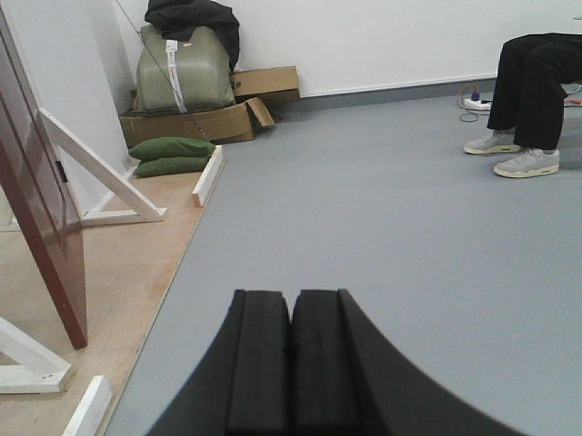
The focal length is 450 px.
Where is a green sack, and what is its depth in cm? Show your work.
Pixel: (168, 145)
Endpoints: (129, 150), (213, 145)
Span in the image = √((213 − 129)² + (150 − 145)²) = 84 px
Real span ≈ 48.0 cm
Distance = focal length × real span ÷ span in the image = 450 × 48.0 ÷ 84 = 257.1 cm
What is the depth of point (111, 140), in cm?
250.8
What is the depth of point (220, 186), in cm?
242.8
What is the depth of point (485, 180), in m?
2.145
